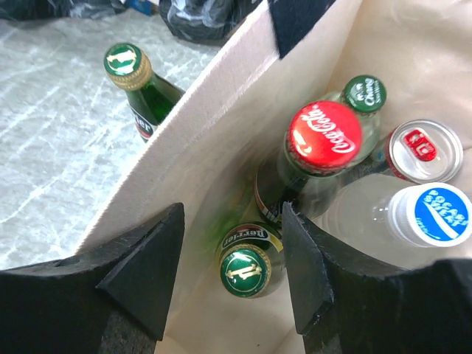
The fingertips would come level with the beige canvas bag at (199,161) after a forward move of 1.5 centimeters.
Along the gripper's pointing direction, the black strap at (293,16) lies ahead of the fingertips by 3.6 centimeters.
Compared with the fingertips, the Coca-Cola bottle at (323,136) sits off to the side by 3.5 centimeters to the right.
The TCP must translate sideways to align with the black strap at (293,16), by 2.5 centimeters to the right.
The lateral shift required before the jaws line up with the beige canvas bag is 1.6 centimeters to the left.
